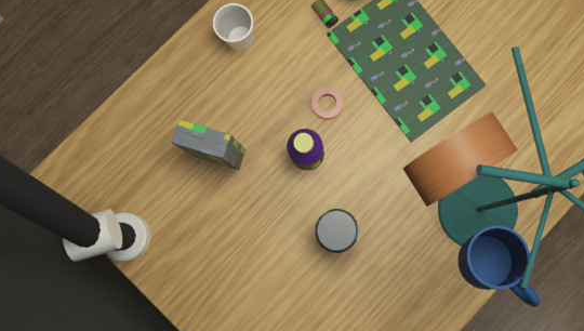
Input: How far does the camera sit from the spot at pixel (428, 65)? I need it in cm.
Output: Its depth is about 122 centimetres.
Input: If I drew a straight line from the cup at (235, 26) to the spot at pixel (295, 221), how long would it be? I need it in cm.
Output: Looks like 36 centimetres.
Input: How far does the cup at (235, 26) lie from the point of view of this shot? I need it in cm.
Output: Its depth is about 125 centimetres.
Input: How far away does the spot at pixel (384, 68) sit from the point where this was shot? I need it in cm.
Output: It's roughly 122 centimetres from the lens.
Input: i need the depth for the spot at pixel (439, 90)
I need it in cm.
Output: Close to 121 centimetres.
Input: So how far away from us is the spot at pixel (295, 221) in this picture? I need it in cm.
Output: Around 121 centimetres.
